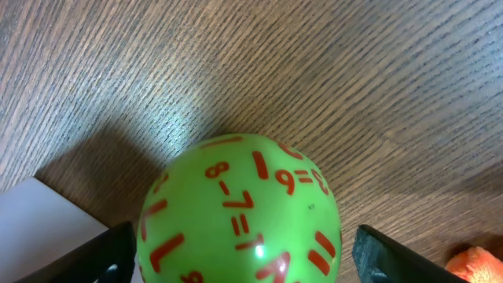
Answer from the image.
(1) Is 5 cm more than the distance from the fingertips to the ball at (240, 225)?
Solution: yes
